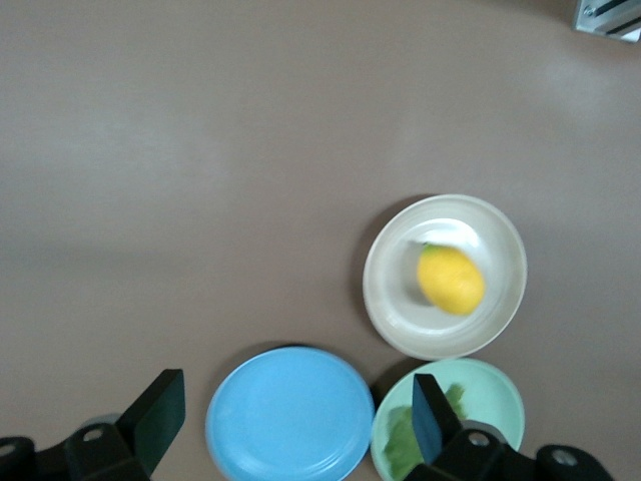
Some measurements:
What distance is the mint-green plate located at column 491, row 400 from the camera at? No need to be exact. Answer: 50 cm
Is the mint-green plate located at column 491, row 400 left or right of the robot hand? Answer: Right
How do I reposition the tool tip sideways and up or down so it's aimed at the lemon located at column 451, row 281? No need to be exact. Answer: Right: 14 cm and up: 0 cm
Tell me the along-axis distance from the gripper's tips to the lemon located at column 451, row 281. No need to be exact. Answer: 25 cm
